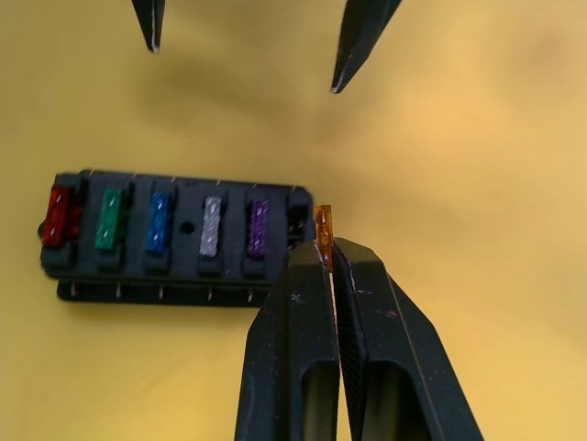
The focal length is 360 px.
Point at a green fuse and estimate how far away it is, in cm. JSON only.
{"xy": [108, 234], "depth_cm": 11.8}
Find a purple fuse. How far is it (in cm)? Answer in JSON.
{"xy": [260, 207], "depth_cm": 13.2}
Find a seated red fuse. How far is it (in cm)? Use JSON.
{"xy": [64, 211], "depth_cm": 11.8}
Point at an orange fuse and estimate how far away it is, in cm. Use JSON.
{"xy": [325, 238], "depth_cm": 9.6}
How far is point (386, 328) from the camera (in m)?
0.063
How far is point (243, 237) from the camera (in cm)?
12.9
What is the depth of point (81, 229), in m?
0.121
